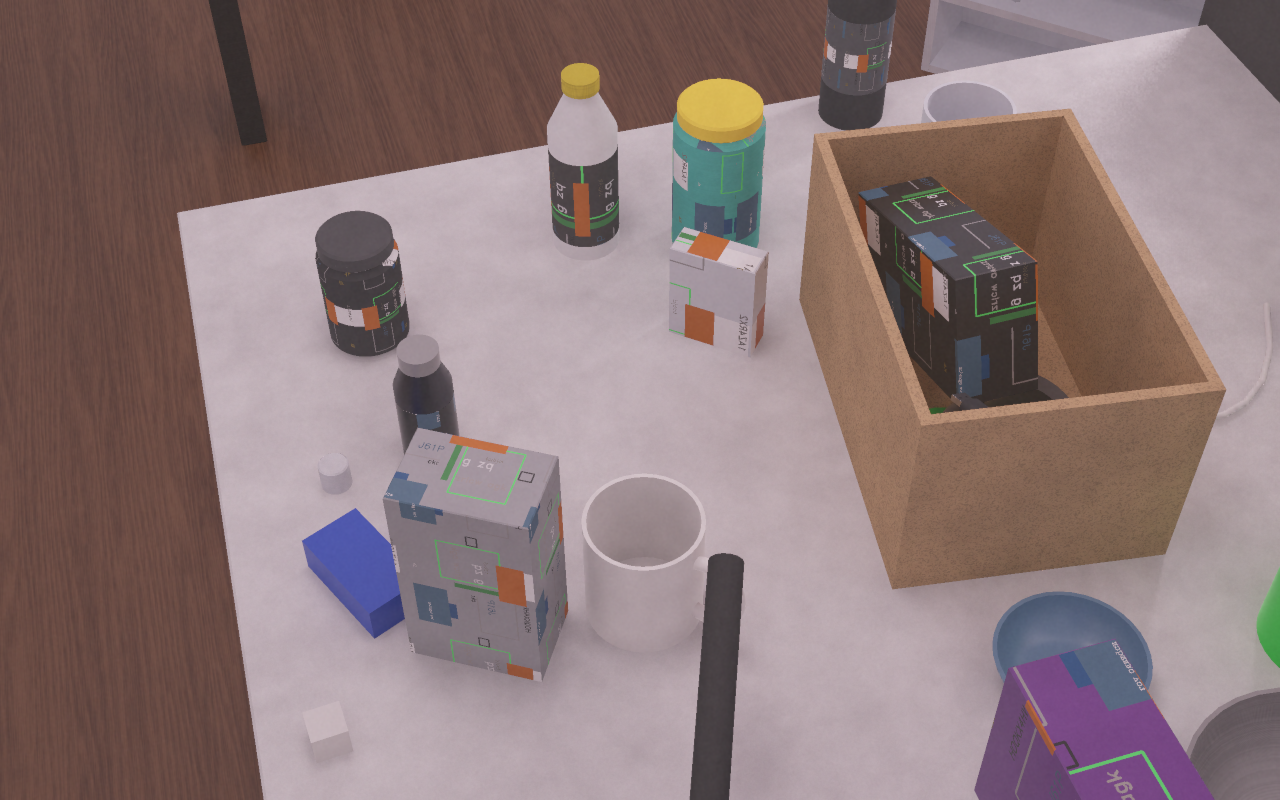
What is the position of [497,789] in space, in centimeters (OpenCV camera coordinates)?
(-9.1, 24.7, 103.4)

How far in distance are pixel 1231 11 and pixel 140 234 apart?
189.8 cm

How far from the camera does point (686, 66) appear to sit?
3141 mm

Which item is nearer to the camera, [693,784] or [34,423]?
[693,784]

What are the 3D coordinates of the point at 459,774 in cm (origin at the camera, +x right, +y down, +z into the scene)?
(-11.5, 24.0, 104.1)

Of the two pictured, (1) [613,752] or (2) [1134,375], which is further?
(2) [1134,375]

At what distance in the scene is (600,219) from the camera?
135.0cm

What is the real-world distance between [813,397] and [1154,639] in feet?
1.030

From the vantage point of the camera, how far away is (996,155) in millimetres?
1252

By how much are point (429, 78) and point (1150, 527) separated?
2239 mm

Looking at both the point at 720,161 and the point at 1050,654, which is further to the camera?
the point at 720,161

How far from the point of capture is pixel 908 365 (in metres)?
1.053

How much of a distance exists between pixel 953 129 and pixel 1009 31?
2.074 metres

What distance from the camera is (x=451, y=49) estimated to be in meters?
3.184

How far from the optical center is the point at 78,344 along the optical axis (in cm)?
262.5

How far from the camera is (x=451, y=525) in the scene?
988 mm

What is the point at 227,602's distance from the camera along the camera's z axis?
7.454 ft
